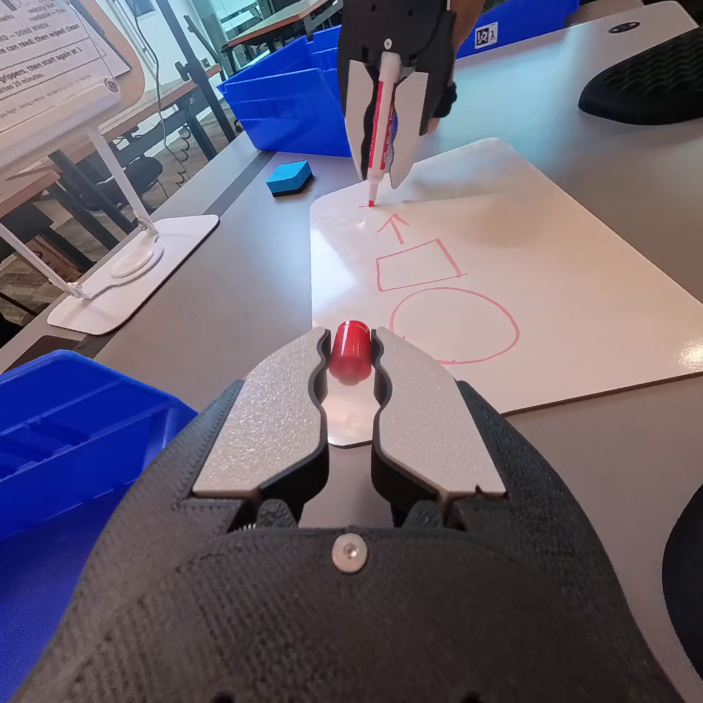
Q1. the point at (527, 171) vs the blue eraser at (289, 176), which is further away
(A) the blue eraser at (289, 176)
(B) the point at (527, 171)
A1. (A)

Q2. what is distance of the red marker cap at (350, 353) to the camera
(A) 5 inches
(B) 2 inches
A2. (A)

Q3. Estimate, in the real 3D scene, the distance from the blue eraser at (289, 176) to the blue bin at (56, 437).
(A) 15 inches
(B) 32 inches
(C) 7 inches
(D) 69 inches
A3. (A)

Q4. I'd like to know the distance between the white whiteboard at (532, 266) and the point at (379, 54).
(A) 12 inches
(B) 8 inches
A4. (B)

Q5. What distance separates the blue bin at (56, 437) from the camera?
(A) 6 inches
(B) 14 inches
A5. (A)

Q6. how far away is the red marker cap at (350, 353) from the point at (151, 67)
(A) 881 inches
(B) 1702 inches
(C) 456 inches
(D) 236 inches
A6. (D)

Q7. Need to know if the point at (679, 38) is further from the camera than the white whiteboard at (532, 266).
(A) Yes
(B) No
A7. (A)

